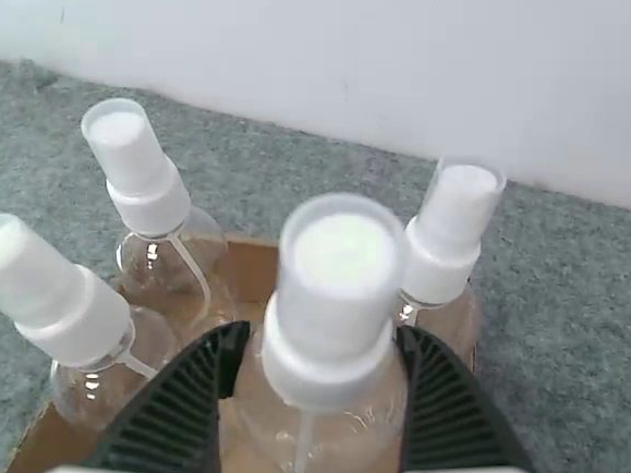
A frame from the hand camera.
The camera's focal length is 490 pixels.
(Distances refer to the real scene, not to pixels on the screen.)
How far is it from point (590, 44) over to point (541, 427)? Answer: Looks like 20.4 cm.
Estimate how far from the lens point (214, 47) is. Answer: Maybe 34.9 cm.
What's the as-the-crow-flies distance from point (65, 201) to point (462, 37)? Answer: Best guess: 26.9 cm.
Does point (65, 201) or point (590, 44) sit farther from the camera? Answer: That's point (65, 201).
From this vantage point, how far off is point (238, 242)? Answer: Roughly 25.6 cm.
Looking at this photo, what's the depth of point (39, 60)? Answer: Maybe 41.4 cm.
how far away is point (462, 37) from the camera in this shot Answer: Maybe 28.6 cm.
